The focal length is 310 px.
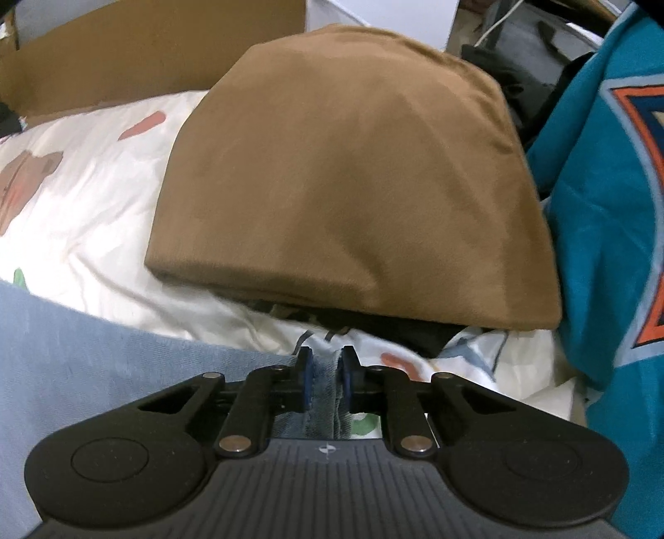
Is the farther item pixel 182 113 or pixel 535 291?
pixel 182 113

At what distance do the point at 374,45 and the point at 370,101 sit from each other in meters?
0.109

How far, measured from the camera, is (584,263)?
0.161m

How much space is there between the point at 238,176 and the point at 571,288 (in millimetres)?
240

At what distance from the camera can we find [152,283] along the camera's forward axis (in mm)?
192

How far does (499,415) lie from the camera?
0.199ft

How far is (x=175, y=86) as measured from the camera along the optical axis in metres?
0.377

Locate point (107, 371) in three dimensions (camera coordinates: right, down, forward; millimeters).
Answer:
(-147, 59, 154)

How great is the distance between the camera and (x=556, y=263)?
18.7cm

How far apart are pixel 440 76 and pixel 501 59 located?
203mm

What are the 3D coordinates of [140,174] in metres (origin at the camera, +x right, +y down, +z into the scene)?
(-0.211, -0.119, 0.275)

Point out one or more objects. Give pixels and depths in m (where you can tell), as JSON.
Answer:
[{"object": "jersey", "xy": [602, 207]}, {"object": "brown folded cloth", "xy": [353, 174], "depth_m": 0.175}]

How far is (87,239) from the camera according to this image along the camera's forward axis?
0.714 feet

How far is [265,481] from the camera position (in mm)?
45

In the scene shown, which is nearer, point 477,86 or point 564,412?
point 564,412

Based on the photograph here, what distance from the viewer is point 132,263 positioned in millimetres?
204

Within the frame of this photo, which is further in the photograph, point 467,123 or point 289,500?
point 467,123
